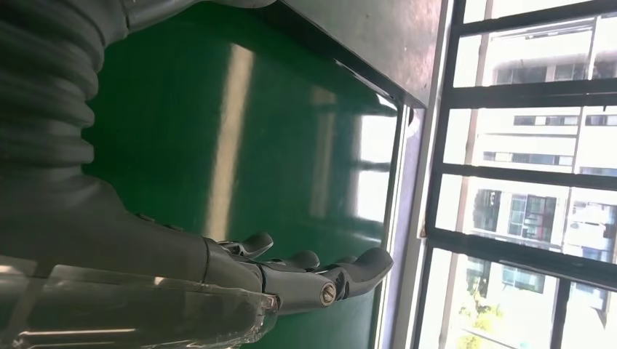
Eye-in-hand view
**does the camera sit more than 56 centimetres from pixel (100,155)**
No.

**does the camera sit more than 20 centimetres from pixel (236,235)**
Yes.

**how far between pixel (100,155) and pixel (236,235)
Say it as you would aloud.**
Nineteen centimetres.

